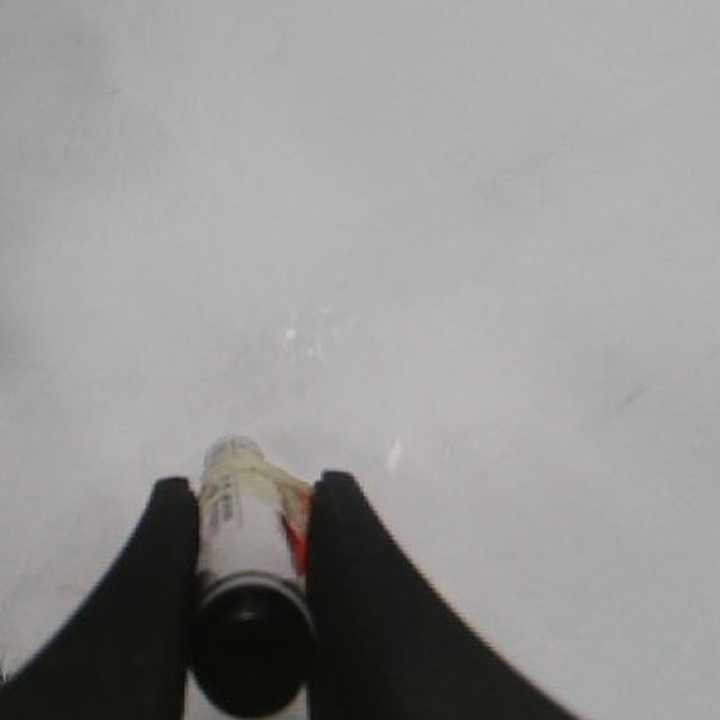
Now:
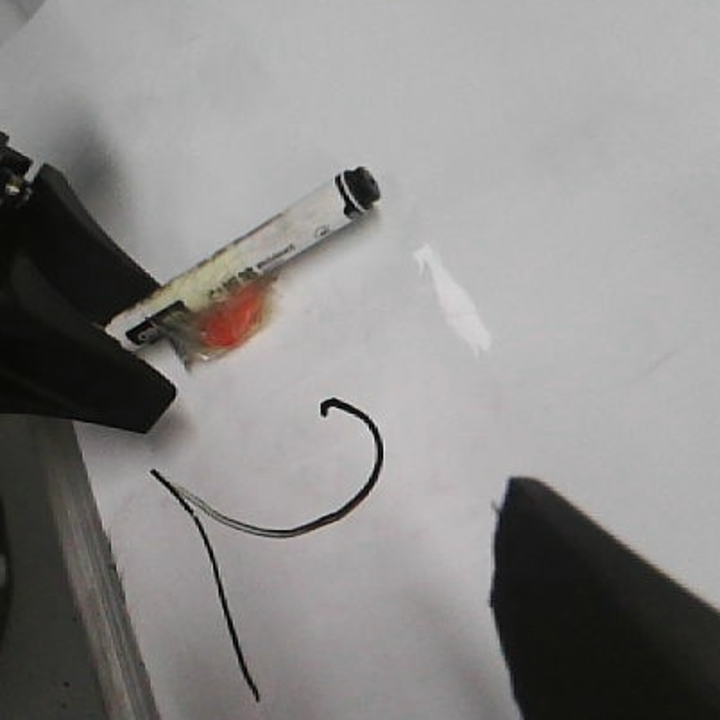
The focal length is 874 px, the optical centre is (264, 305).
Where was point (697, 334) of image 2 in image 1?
[670, 375]
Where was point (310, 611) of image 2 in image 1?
hidden
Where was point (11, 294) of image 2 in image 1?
moved
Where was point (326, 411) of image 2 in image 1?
hidden
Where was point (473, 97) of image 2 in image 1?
[417, 139]
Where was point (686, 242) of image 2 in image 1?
[652, 278]
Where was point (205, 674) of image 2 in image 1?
out of view
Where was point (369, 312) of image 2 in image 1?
[306, 364]
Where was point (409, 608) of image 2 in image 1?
hidden
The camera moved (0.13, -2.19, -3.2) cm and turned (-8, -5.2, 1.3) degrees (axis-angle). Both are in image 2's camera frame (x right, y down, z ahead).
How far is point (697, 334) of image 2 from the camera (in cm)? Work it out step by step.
In image 1: (670, 375)
Lens distortion: small
With the camera's turn undone = (670, 375) rotated by (8, 5.2, -1.3) degrees = (771, 242)
Shift in y = 242 - 334 = -92 px
Pixels from centre = 242 - 305 = -63 px
Depth = (focal length * move down - pixels from centre * move ahead) / shift = (874 * (-2.19) - (-63) * (-3.2)) / (-92) = (-1914.06 - 201.6) / (-92) = -2115.66 / (-92) = 23.0 cm
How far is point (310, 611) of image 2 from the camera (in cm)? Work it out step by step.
In image 1: hidden, so can't triangulate
Depth: about 27.4 cm
